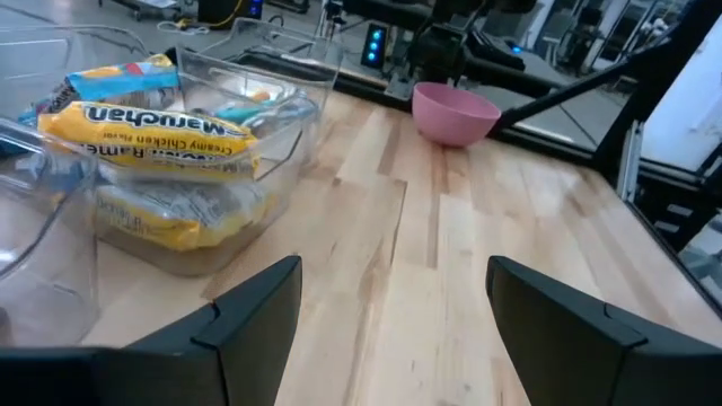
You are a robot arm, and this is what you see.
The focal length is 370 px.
<question>Find the distance between the snack bag located at (166,141) and the camera. Use mm. A rough figure will do. Format: JSON</question>
<answer>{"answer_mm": 235}</answer>
<question>how wide the snack bag located at (166,141) is, in mm? A rough figure will do. Format: JSON</question>
<answer>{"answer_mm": 40}</answer>
